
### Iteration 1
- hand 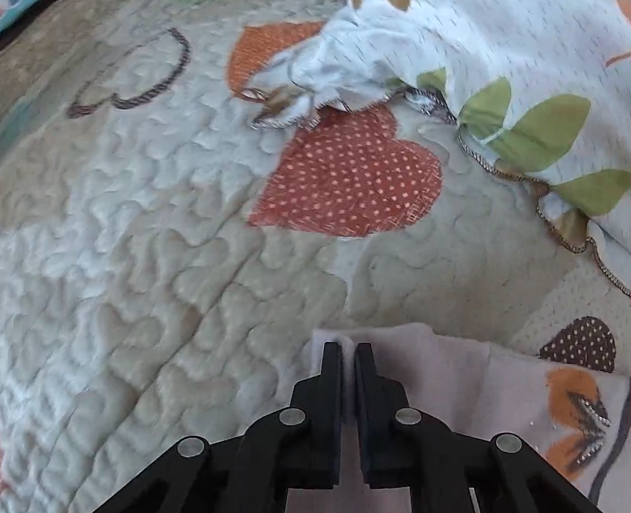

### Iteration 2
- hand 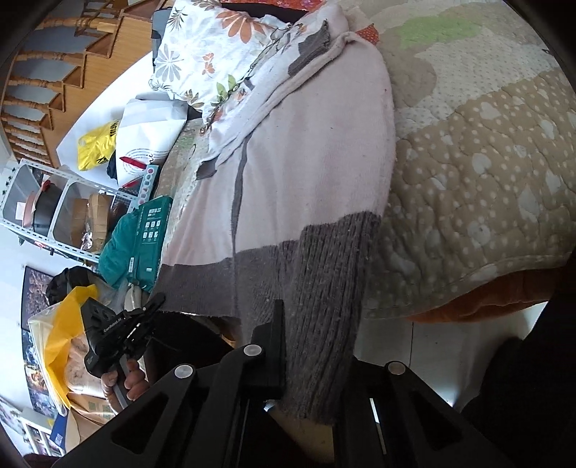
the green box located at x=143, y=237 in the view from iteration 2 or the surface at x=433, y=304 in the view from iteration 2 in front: the surface at x=433, y=304 in the view from iteration 2
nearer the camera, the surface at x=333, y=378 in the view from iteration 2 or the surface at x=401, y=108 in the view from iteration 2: the surface at x=333, y=378 in the view from iteration 2
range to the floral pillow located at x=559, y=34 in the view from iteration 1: 10 cm
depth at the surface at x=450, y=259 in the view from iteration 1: 14 cm
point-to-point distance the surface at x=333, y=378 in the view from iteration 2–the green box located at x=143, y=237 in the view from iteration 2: 84 cm
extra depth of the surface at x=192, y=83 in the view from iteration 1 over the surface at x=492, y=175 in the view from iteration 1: 4 cm
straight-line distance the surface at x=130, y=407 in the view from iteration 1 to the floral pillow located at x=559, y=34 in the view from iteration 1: 27 cm
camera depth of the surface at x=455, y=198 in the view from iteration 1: 15 cm
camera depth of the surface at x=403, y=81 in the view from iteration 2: 12 cm
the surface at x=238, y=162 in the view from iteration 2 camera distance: 31 cm
